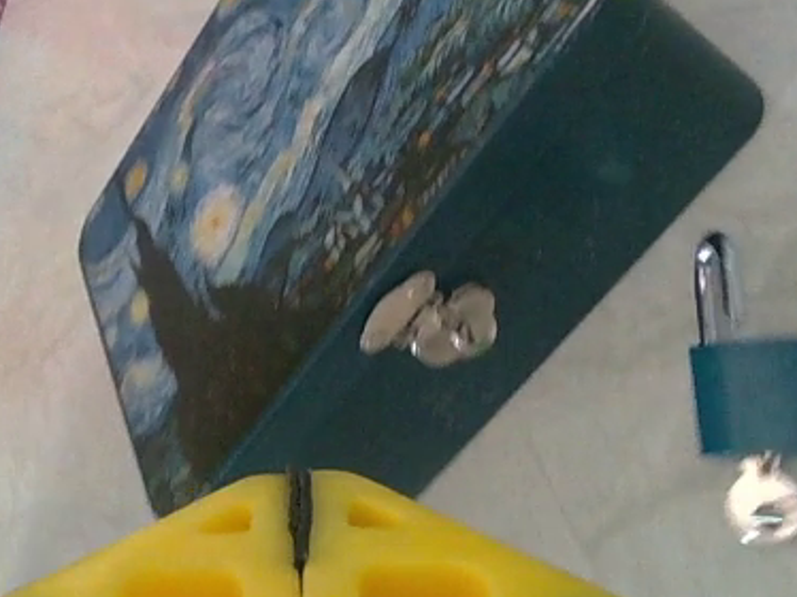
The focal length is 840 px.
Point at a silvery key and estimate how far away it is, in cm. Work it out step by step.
Location: (766, 502)
Edge pixels: (737, 536), (790, 474)
Size in the image = √((790 − 737)² + (536 − 474)²) = 82 px
Physical size ≈ 1.7 cm
Distance = focal length × physical size / size in the image = 840 × 1.7 / 82 = 17.4 cm
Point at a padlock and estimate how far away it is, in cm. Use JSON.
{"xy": [759, 397], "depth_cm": 17.3}
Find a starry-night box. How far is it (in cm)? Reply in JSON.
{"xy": [361, 139], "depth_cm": 19.4}
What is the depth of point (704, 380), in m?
0.181
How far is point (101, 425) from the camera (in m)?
0.401
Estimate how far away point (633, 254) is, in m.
0.211
